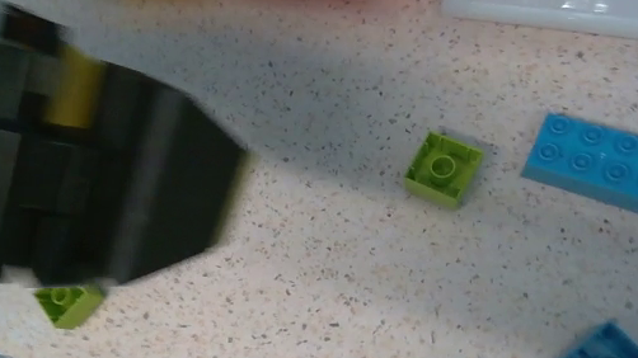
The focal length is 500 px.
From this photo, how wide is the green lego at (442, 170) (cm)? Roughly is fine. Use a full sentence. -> The physical width of the green lego at (442, 170) comes out to 3 centimetres.
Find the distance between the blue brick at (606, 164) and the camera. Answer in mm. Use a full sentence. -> In camera coordinates, the blue brick at (606, 164) has a depth of 245 millimetres.
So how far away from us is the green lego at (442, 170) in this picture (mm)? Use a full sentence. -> The green lego at (442, 170) is at a depth of 275 millimetres.
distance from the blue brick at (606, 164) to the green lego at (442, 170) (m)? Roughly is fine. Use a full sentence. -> The estimated distance from the green lego at (442, 170) to the blue brick at (606, 164) is 0.08 metres.
